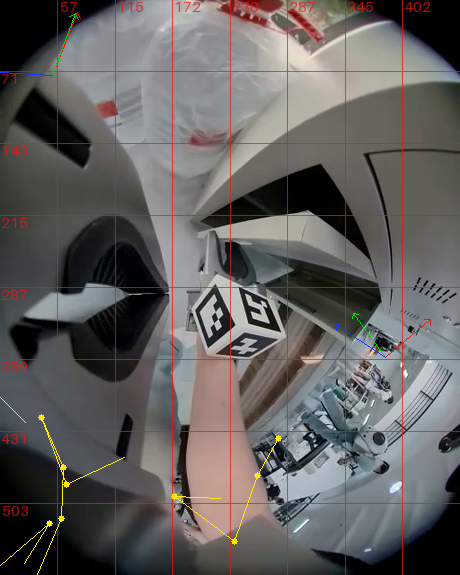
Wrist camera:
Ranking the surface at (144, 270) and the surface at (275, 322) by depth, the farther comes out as the surface at (275, 322).
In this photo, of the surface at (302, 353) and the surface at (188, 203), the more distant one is the surface at (302, 353).
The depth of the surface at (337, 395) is 216.9 cm.
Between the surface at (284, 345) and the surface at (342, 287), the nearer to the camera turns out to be the surface at (342, 287).
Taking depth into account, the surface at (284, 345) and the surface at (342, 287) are 52.8 cm apart.
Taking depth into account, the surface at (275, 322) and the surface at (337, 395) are 397.6 cm apart.
